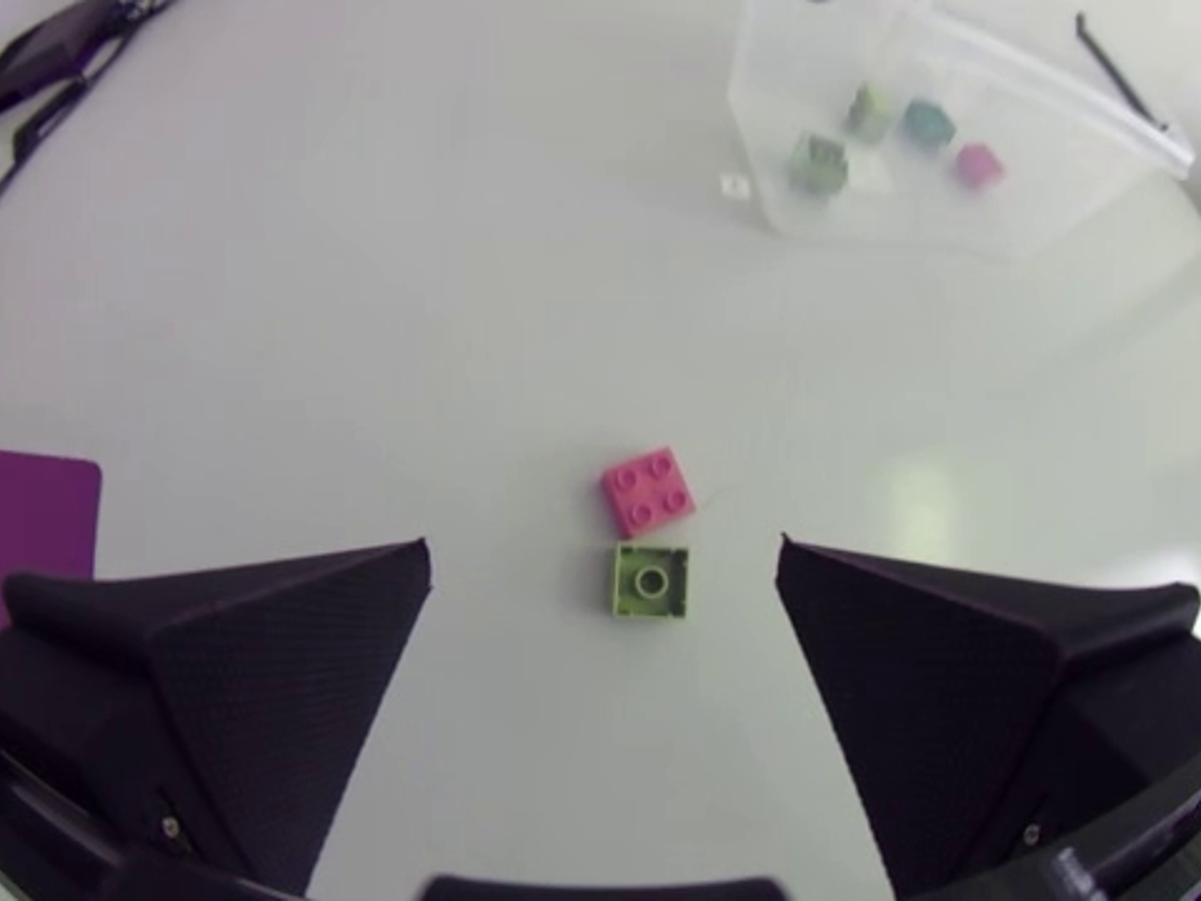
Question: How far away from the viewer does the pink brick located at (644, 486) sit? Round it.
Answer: 10 in.

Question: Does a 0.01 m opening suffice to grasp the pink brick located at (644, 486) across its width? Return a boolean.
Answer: False

